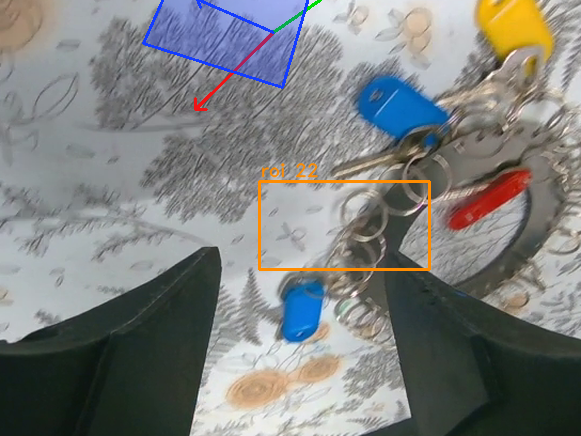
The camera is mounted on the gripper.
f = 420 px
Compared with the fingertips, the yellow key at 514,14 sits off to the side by 0.085 metres right.
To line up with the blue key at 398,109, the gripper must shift right.
